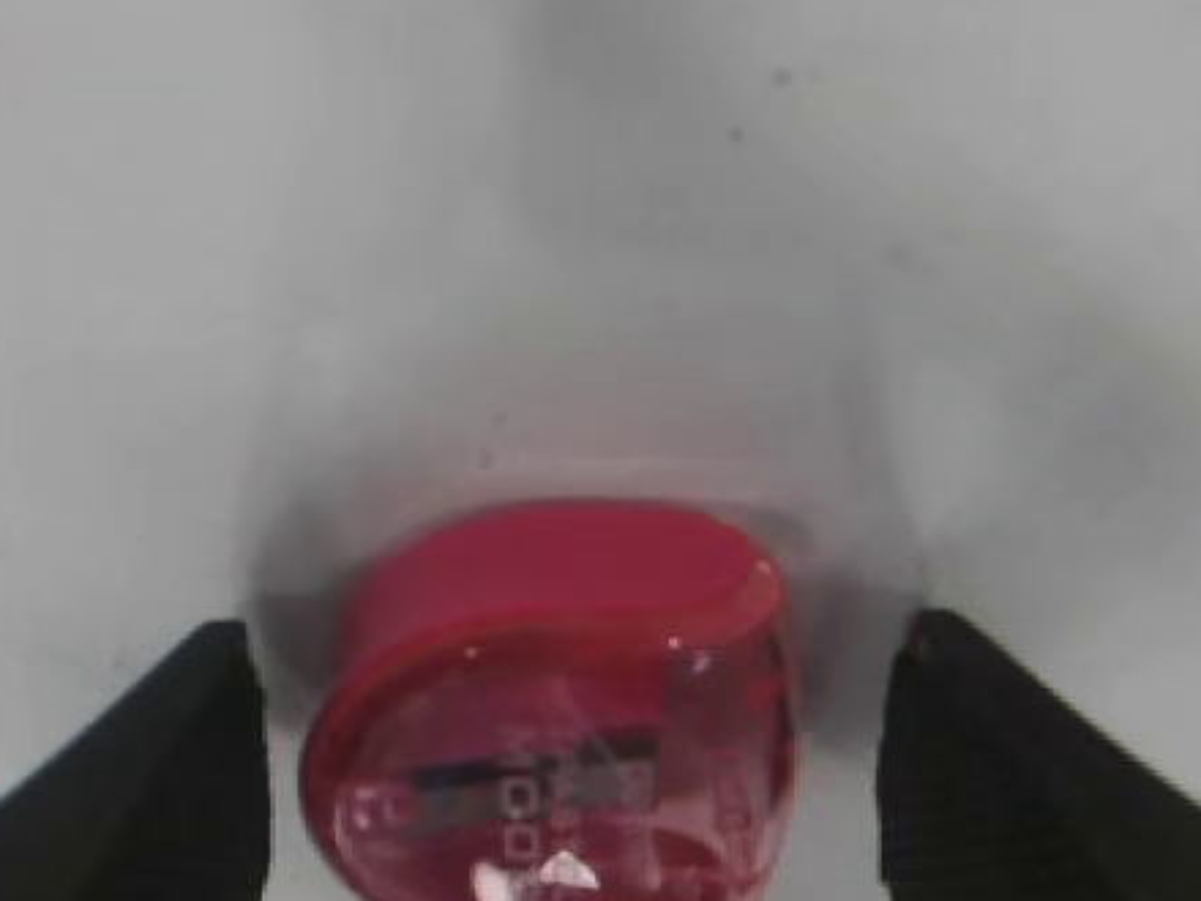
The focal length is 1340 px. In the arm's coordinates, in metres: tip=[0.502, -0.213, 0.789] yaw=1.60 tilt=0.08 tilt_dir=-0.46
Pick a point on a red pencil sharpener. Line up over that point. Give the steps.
Red pencil sharpener: at (552, 754)
Spot straight below the gripper: (565, 655)
Gap right in the image ≈ -0.001 m
Gap up in the image ≈ 0.002 m
Image right, in the arm's axes = (cos(yaw), sin(yaw)) = (cos(1.60), sin(1.60)) = (-0.029, 1.000)
Image up, in the arm's axes = (-sin(yaw), cos(yaw)) = (-1.000, -0.029)
Move = gap right * image right + gap up * image up = -0.001 * (-0.029, 1.000) + 0.002 * (-1.000, -0.029) = (-0.002, -0.001) m
New position = tip + move = (0.502, -0.213) + (-0.002, -0.001) = (0.500, -0.214) m
Distance to move = sqrt((-0.002)^2 + (-0.001)^2) = 0.002 m
Lined up already (within 0.02 m)? 0.002 < 0.02, so yes
